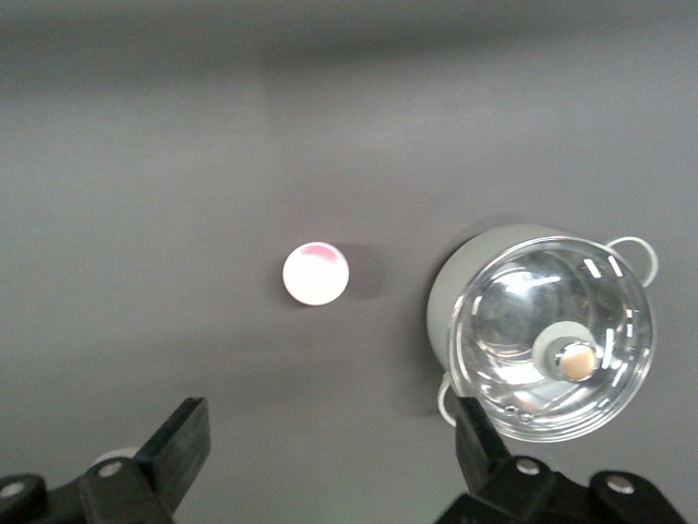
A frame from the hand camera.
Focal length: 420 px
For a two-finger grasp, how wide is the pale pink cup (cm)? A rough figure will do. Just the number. 8
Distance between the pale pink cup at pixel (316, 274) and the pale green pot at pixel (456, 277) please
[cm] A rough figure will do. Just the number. 17
